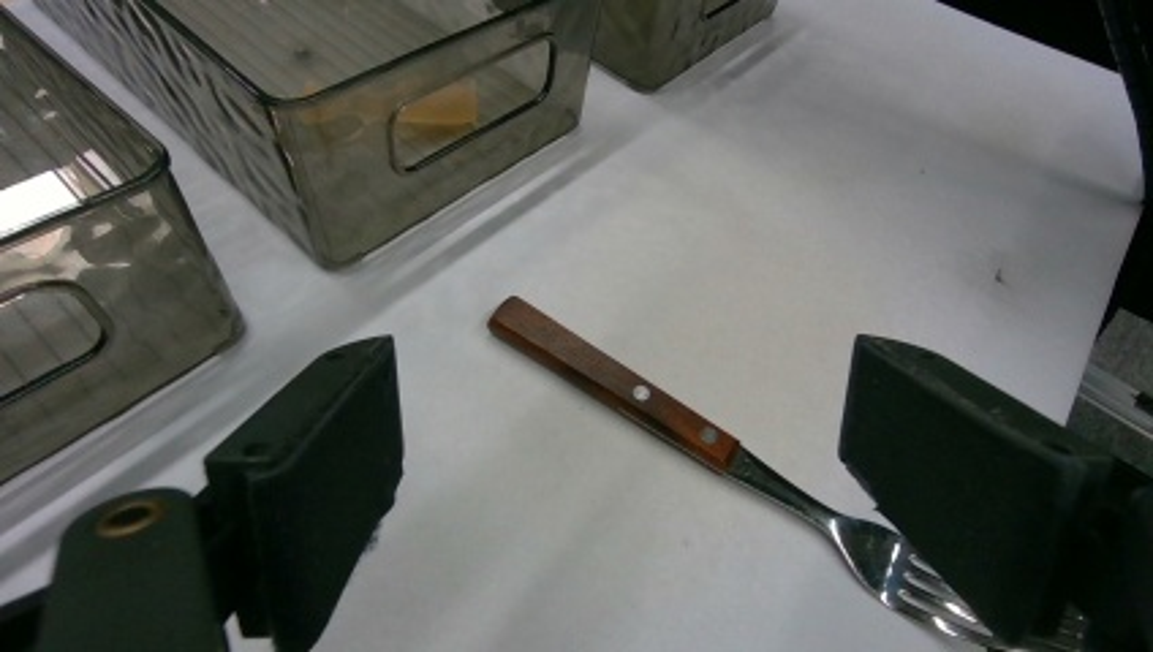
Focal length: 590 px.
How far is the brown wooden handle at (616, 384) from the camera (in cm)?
20.5
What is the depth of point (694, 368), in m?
0.223
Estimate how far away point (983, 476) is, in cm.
7.1
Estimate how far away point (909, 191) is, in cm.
30.3
